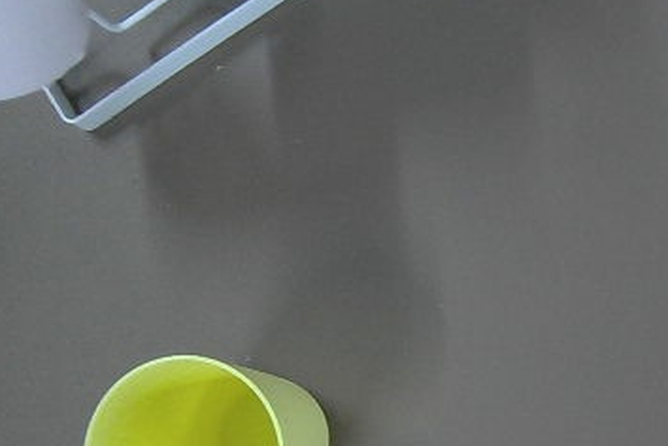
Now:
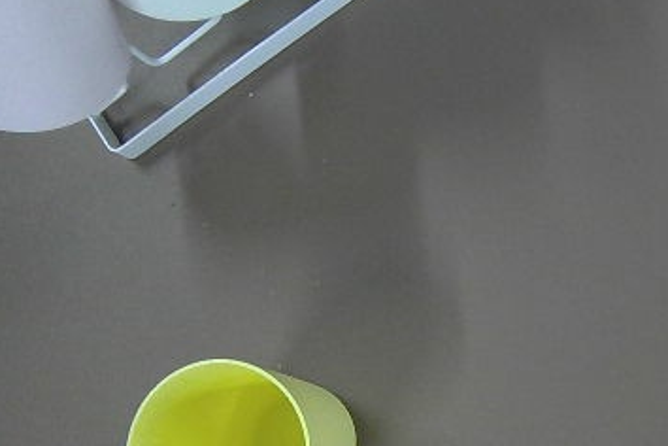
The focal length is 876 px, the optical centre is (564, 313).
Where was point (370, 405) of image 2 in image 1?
[345, 403]
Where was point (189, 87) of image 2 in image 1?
[152, 57]
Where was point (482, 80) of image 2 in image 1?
[469, 62]
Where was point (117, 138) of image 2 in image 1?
[73, 109]
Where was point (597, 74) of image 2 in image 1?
[591, 62]
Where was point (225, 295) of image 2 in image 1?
[188, 282]
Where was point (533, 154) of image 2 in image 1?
[521, 143]
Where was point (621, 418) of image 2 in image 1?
[606, 423]
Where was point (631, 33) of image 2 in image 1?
[627, 19]
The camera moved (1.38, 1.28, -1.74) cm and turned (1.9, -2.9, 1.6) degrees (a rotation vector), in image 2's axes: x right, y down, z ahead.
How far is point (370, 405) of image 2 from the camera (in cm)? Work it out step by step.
In image 1: (345, 403)
Lens distortion: small
With the camera's turn undone = (345, 403) rotated by (-1.9, 2.9, -1.6) degrees = (394, 437)
Disparity in y = 437 − 405 = 32 px
Pixels from centre = 437 − 313 = 124 px
Depth = (focal length × move down − pixels from centre × move ahead) / disparity = (876 × 1.28 − 124 × (-1.74)) / 32 = (1121.28 − (-215.76)) / 32 = 1337.04 / 32 = 41.8 cm
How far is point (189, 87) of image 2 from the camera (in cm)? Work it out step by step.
In image 1: (152, 57)
Lens distortion: small
With the camera's turn undone = (152, 57) rotated by (-1.9, 2.9, -1.6) degrees = (202, 104)
Disparity in y = 104 − 87 = 17 px
Pixels from centre = 104 − 313 = -209 px
Depth = (focal length × move down − pixels from centre × move ahead) / disparity = (876 × 1.28 − (-209) × (-1.74)) / 17 = (1121.28 − 363.66) / 17 = 757.62 / 17 = 44.6 cm
